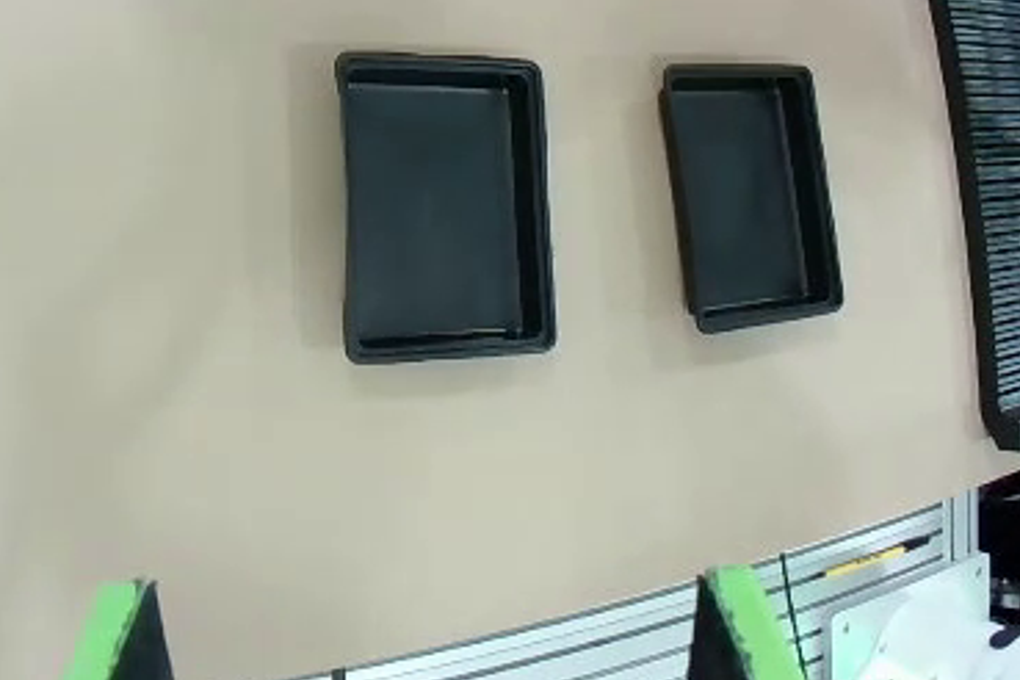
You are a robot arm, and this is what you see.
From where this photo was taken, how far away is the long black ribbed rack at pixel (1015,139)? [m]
I'd say 0.803 metres.
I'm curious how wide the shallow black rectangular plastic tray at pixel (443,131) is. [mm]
Just about 127 millimetres.
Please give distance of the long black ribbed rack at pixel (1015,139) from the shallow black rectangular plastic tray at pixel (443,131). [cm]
55.8 centimetres or so.
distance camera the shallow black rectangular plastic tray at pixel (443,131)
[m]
The depth is 0.644 metres.
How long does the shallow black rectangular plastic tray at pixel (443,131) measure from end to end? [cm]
About 18.8 centimetres.
